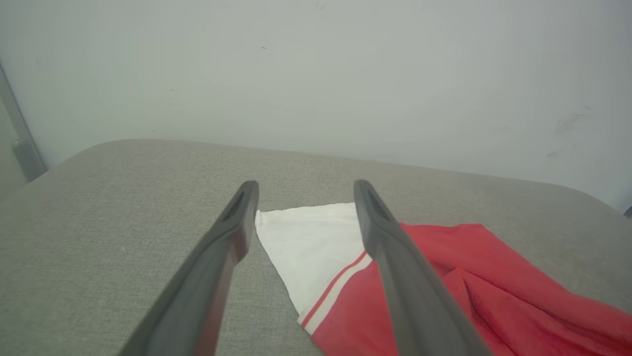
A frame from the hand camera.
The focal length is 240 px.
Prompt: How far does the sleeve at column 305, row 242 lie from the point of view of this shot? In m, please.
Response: About 0.265 m.

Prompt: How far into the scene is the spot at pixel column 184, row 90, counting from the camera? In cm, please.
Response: About 55.7 cm.

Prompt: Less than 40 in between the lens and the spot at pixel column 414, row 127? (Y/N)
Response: Y.

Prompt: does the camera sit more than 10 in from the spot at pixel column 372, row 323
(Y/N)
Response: N.

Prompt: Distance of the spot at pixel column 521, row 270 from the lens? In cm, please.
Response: About 24.0 cm.

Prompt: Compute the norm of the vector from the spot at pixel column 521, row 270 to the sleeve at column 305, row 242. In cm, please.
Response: About 22.7 cm.

